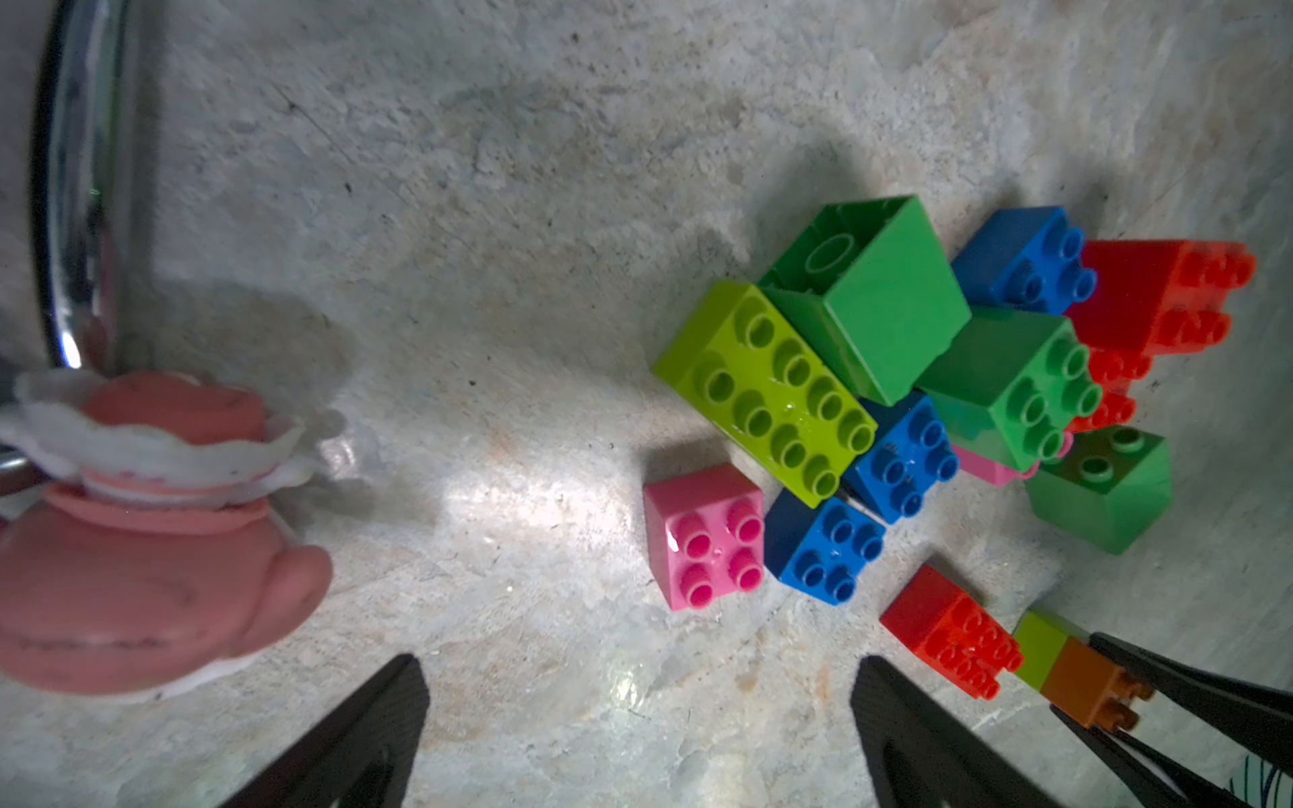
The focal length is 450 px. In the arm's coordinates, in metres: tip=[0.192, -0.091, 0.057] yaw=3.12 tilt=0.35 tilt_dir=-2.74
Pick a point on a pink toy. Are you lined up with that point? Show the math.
Pink toy: at (707, 506)
Spot straight below the gripper: (587, 535)
Error right in the image ≈ 0.030 m
Error up in the image ≈ 0.014 m
Image right, in the arm's axes = (cos(yaw), sin(yaw)) = (cos(3.12), sin(3.12)) = (-1.000, 0.022)
Image up, in the arm's axes = (-sin(yaw), cos(yaw)) = (-0.022, -1.000)
Move = error right × image right + error up × image up = 0.030 × (-1.000, 0.022) + 0.014 × (-0.022, -1.000) = (-0.030, -0.013) m
Goal = tip + move = (0.192, -0.091) + (-0.030, -0.013) = (0.162, -0.104) m
Distance to move = √((-0.030)² + (-0.013)²) = 0.033 m
Lined up (within 0.02 m)? 0.033 ≥ 0.02, so no
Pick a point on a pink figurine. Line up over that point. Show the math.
Pink figurine: at (159, 576)
Spot straight below the gripper: (587, 535)
Error right in the image ≈ -0.082 m
Error up in the image ≈ 0.027 m, ignoring height (the point only appears below the landing spot because of the viewpoint)
Image right, in the arm's axes = (cos(yaw), sin(yaw)) = (cos(3.12), sin(3.12)) = (-1.000, 0.022)
Image up, in the arm's axes = (-sin(yaw), cos(yaw)) = (-0.022, -1.000)
Move = error right × image right + error up × image up = -0.082 × (-1.000, 0.022) + 0.027 × (-0.022, -1.000) = (0.081, -0.029) m
Goal = tip + move = (0.192, -0.091) + (0.081, -0.029) = (0.273, -0.120) m
Distance to move = √(0.081² + (-0.029)²) = 0.086 m
Lined up before the move (within 0.02 m)? 0.086 ≥ 0.02, so no
